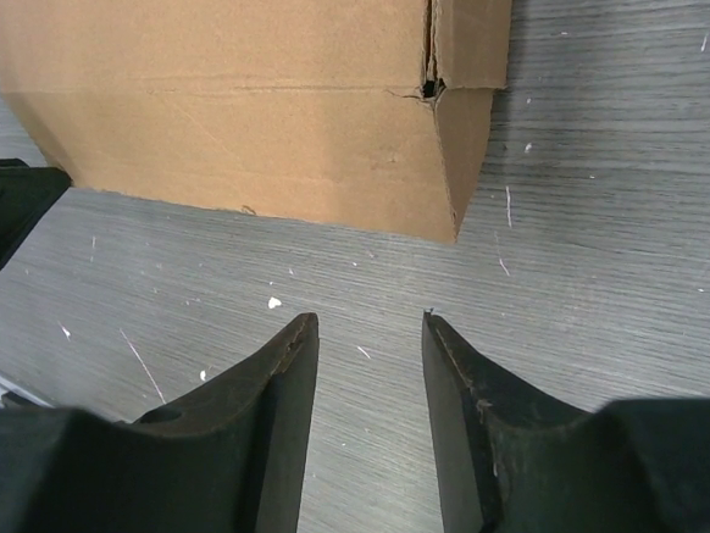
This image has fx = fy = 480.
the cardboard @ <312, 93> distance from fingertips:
72 millimeters
